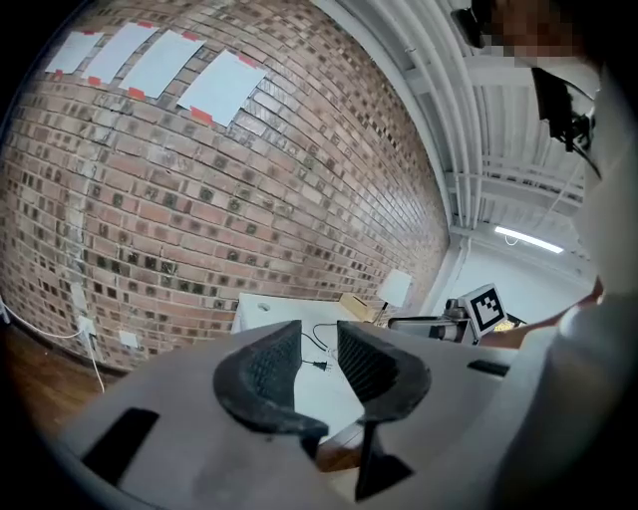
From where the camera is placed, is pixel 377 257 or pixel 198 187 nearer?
pixel 198 187

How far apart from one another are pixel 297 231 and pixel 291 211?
98 mm

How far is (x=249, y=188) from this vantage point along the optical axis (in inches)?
20.17

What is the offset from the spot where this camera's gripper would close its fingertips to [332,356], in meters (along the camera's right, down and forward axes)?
(0.035, 0.302, 0.339)

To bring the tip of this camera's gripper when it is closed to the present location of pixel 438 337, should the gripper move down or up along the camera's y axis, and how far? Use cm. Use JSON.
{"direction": "down", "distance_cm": 8.0}

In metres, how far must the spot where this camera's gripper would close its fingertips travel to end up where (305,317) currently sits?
0.62

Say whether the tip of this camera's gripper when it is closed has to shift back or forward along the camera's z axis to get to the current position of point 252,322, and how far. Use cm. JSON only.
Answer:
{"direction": "forward", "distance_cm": 37.0}

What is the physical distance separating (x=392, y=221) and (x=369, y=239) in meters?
0.30

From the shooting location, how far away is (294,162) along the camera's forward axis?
22.48 inches

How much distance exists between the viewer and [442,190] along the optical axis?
1699mm

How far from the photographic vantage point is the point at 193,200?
0.41 meters

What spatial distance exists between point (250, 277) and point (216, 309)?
219 millimetres

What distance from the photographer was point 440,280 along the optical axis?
3.02 metres

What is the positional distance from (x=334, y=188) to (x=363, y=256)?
1.742 ft

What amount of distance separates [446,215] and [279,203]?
2893mm

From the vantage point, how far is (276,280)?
27.92 inches

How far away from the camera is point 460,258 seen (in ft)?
8.94

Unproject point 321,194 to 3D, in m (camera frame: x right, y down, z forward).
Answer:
(0.008, -0.274, 0.696)

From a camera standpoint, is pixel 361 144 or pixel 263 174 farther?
pixel 361 144

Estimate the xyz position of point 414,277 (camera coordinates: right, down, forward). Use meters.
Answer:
(1.351, 0.371, 1.937)

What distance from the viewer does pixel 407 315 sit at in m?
2.48

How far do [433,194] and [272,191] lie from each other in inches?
75.67

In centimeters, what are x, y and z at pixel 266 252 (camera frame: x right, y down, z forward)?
(-23.3, 0.4, 63.6)

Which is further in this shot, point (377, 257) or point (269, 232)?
point (377, 257)

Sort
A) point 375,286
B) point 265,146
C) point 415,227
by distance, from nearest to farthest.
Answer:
point 265,146 < point 375,286 < point 415,227

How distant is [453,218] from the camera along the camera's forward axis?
2.56 m

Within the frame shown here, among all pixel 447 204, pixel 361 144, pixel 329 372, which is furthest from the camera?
pixel 447 204
